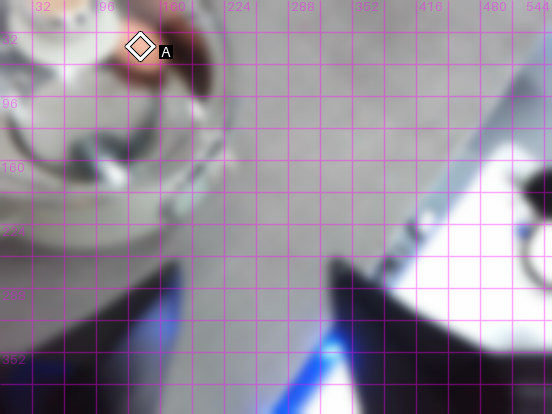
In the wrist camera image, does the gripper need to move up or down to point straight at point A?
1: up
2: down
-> 1: up
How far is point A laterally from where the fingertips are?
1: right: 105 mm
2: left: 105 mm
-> 2: left: 105 mm
